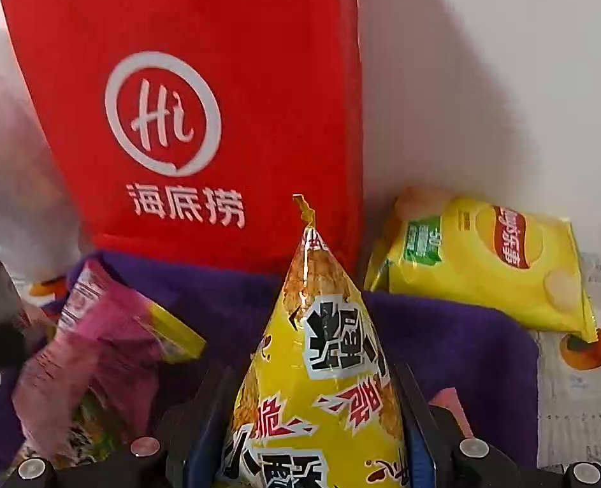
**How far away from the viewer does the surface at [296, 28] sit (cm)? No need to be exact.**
16 centimeters

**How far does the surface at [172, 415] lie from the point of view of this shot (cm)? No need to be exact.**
9 centimeters

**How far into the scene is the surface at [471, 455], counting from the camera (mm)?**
67 millimeters

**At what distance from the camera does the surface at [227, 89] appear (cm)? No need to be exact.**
19 centimeters

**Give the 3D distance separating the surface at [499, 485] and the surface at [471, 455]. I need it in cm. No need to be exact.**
1 centimeter

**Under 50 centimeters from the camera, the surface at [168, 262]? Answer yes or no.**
yes

